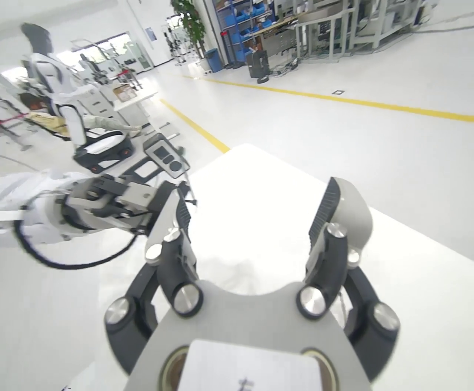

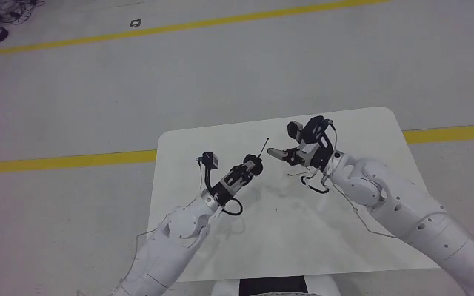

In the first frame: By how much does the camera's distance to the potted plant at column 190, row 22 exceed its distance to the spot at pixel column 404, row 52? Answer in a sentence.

That's about 1.83 meters.

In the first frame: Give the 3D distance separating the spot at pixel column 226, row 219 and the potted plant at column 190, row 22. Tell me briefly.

approx 5.91 meters

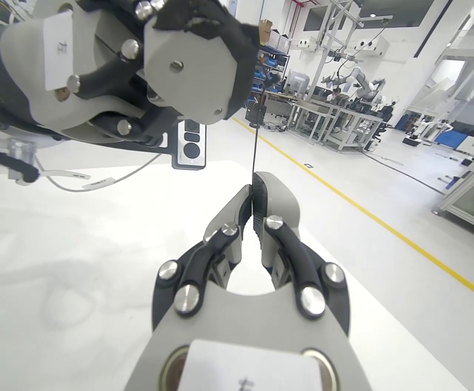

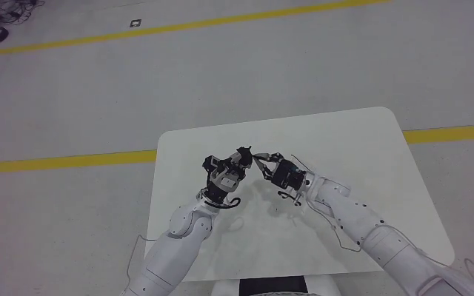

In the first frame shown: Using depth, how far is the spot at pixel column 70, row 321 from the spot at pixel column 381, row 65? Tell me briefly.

Close to 4.25 meters.

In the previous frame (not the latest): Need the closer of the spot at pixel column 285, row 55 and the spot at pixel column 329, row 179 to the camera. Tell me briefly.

Going with the spot at pixel column 329, row 179.

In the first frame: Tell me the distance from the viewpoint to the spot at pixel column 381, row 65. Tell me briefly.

Looks like 2.37 meters.

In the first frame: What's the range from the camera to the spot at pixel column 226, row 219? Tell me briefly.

Around 0.44 meters.

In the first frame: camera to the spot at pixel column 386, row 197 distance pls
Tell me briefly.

Looks like 1.08 meters.

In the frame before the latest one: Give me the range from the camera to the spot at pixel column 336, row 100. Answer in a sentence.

I'd say 3.47 meters.

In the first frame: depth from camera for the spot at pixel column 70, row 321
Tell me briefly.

1.10 meters from the camera.

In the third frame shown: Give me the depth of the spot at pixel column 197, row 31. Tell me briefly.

Roughly 0.06 meters.

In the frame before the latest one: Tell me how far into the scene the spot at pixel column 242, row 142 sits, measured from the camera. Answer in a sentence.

The camera is 2.77 meters from the spot at pixel column 242, row 142.

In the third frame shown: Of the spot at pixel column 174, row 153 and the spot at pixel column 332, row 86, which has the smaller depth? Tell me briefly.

Going with the spot at pixel column 174, row 153.

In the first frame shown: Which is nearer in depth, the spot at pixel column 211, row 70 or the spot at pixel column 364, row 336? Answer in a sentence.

The spot at pixel column 364, row 336 is the nearer one.

